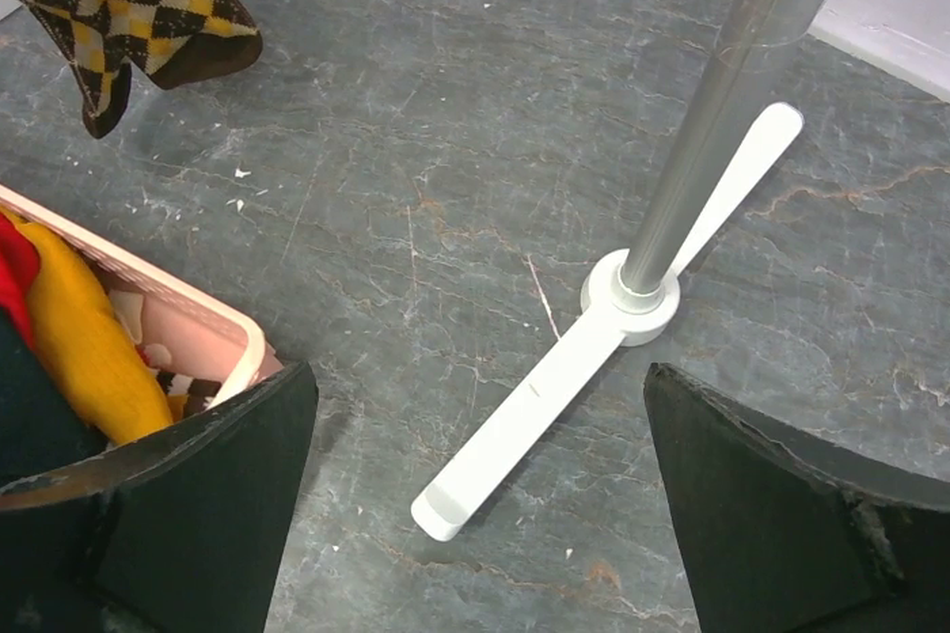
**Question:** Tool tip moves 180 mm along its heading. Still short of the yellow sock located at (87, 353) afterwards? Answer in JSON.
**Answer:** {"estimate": false}

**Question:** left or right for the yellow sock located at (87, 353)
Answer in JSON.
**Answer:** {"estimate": "left"}

